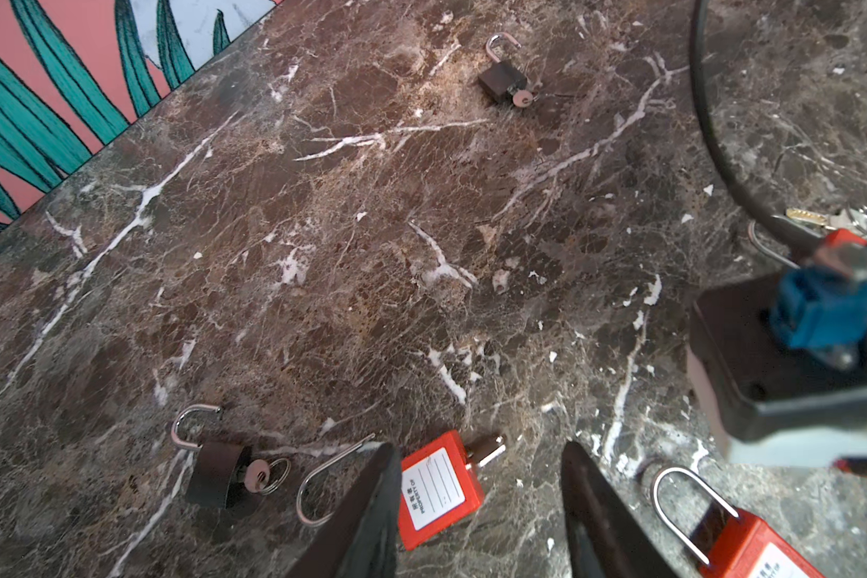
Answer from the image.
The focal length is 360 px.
Scanning upward from the bottom edge of the image, which of the red plastic padlock near column 443, row 494 or the small dark padlock near column 503, row 80 do you hit first?
[A] the red plastic padlock [B] the small dark padlock
A
Flicking between left and right images of a stereo camera here, which would appear to jump more: the small dark padlock near column 503, row 80 or the red plastic padlock near column 443, row 494?
[A] the red plastic padlock [B] the small dark padlock
A
Scanning the photo from top to bottom, which of the small dark padlock near column 503, row 80 or the red plastic padlock near column 443, row 494 would you reach last?
[A] the small dark padlock [B] the red plastic padlock
B
